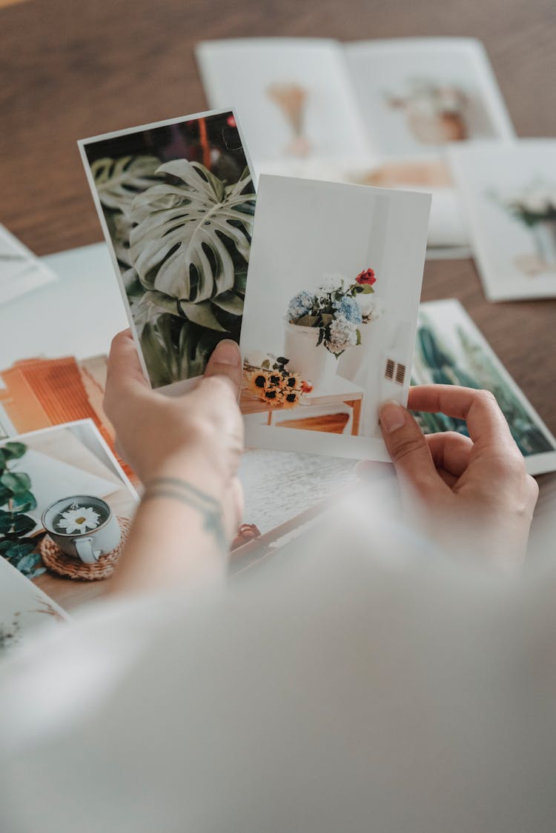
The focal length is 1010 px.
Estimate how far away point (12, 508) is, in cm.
57.4
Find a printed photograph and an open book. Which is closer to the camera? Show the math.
Printed photograph: at (330, 312), depth ≈ 56.6 cm
Open book: at (362, 110), depth ≈ 83.3 cm
Compare the depths: 56.6 < 83.3
Answer: printed photograph
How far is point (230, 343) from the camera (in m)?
0.561
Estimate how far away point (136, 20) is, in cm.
82.9
